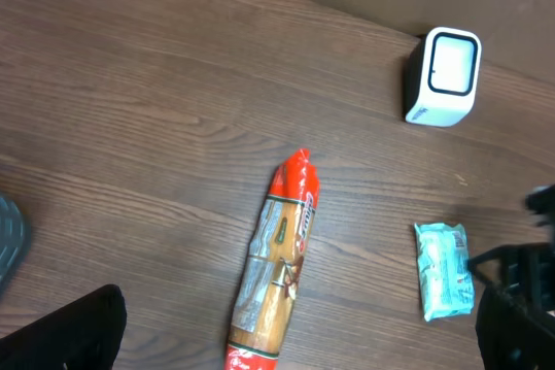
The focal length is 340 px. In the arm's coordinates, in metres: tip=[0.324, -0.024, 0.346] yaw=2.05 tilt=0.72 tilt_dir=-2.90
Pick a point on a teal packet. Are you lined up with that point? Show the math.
Teal packet: pixel (444, 274)
Where the gripper would land, going straight down: (236, 276)
Error right in the image ≈ 0.280 m
Error up in the image ≈ 0.005 m
Image right, in the arm's axes = (cos(yaw), sin(yaw)) = (cos(2.05), sin(2.05)) = (-0.461, 0.887)
Image up, in the arm's axes = (-sin(yaw), cos(yaw)) = (-0.887, -0.461)
Move = error right × image right + error up × image up = 0.280 × (-0.461, 0.887) + 0.005 × (-0.887, -0.461) = (-0.134, 0.246) m
Goal = tip + move = (0.324, -0.024) + (-0.134, 0.246) = (0.190, 0.222) m
Distance to move = √((-0.134)² + 0.246²) = 0.280 m
Lined up (within 0.02 m)? 0.280 ≥ 0.02, so no
